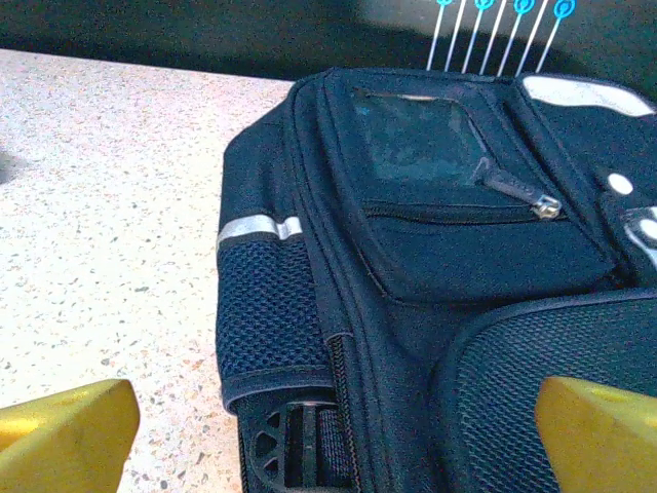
lens-to-surface at 24,320 distance (cm): 20.1
depth reading for the backpack @ 410,257 (cm): 16.4
the surface at 231,116 / the surface at 411,184 distance (cm): 22.2
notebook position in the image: no notebook visible
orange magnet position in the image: no orange magnet in view
